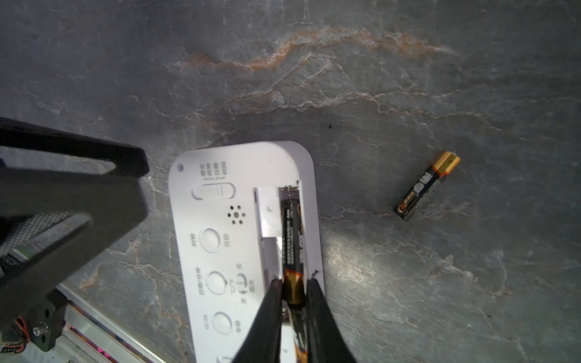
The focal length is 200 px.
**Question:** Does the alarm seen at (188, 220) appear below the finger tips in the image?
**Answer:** no

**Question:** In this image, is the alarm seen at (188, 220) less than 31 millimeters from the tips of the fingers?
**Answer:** no

